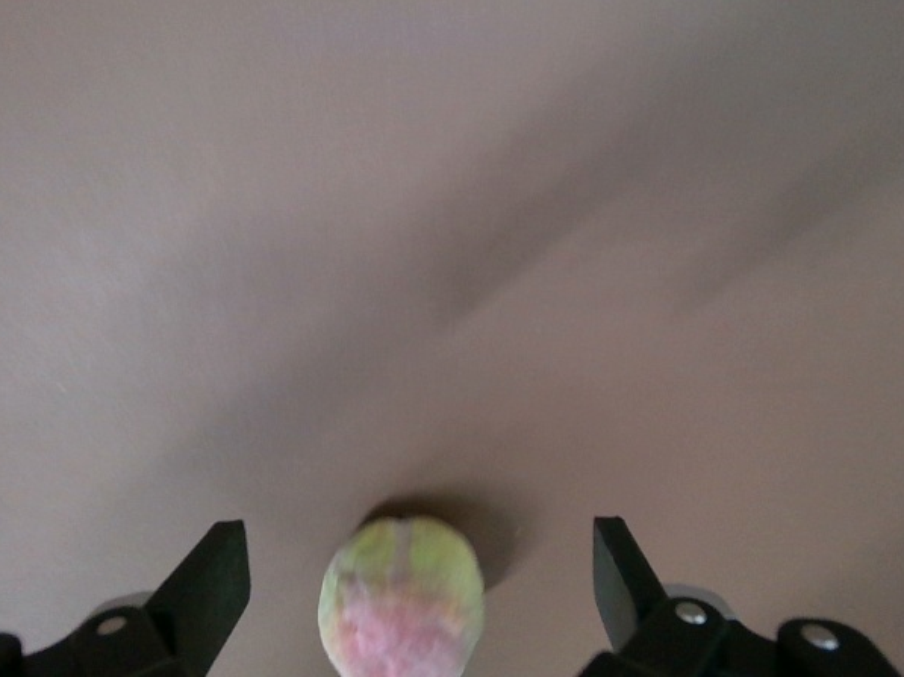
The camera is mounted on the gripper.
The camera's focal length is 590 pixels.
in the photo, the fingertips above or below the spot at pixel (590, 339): below
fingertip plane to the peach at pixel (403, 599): 5.5 cm
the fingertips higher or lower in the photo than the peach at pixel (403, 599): higher
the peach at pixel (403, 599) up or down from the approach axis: down
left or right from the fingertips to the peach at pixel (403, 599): left
